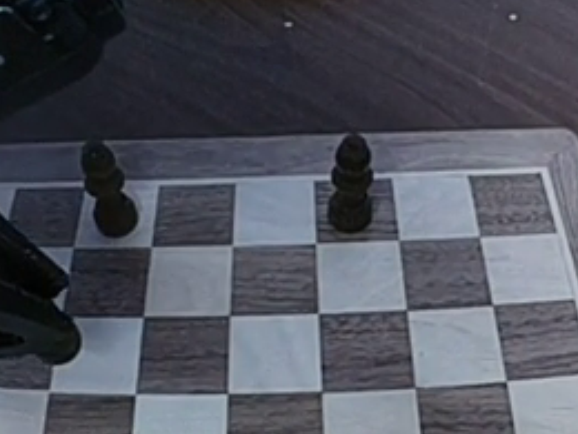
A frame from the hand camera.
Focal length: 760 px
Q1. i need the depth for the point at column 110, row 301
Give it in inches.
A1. 10.4 inches

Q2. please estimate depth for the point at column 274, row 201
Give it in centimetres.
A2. 28.9 centimetres

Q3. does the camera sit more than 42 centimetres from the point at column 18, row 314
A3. nope

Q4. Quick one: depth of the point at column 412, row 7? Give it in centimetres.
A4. 39.5 centimetres

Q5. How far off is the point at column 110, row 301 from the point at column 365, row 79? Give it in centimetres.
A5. 17.2 centimetres

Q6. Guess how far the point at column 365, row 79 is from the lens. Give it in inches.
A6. 14.3 inches

